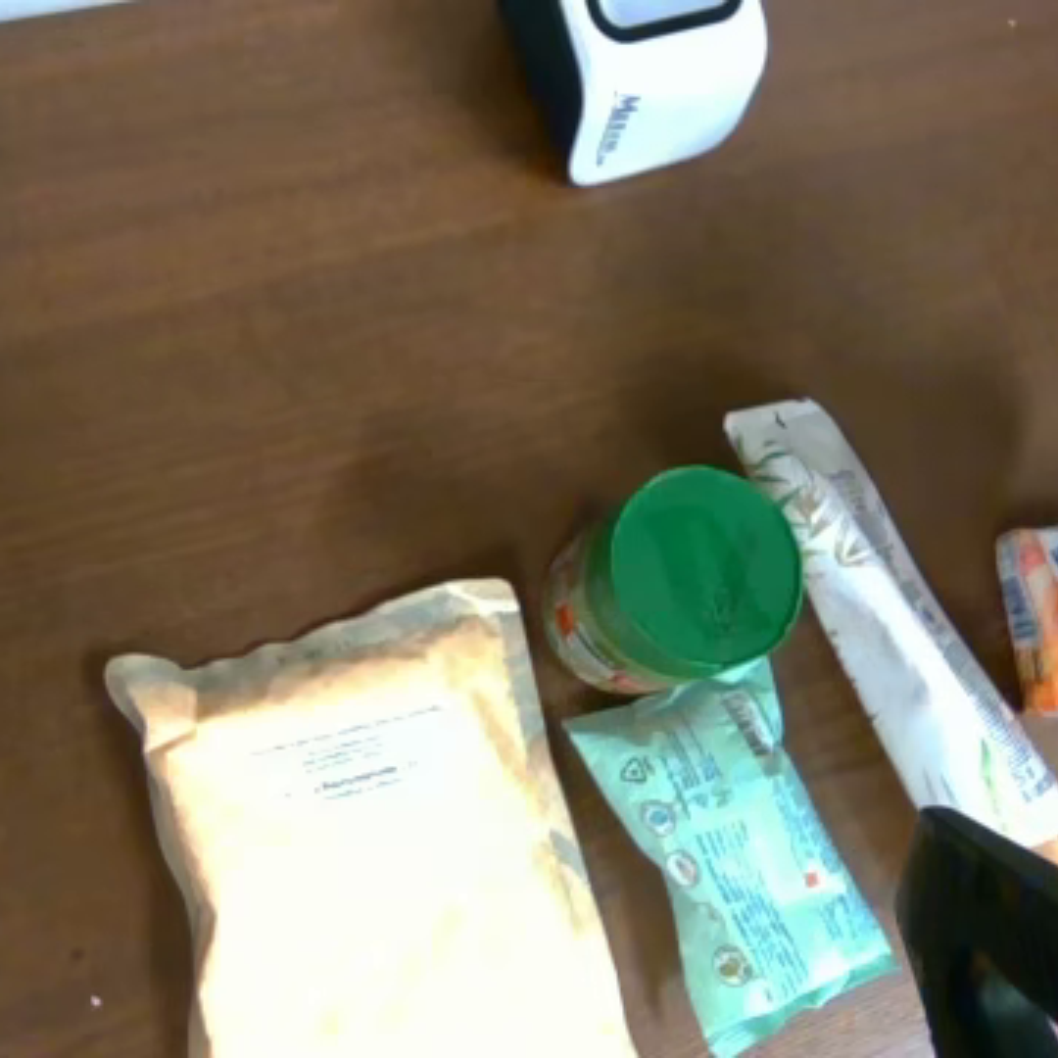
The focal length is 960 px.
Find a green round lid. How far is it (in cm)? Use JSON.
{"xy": [703, 545], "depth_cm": 30.3}
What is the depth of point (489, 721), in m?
0.34
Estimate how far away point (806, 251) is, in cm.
44.5
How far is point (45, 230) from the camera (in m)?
0.39
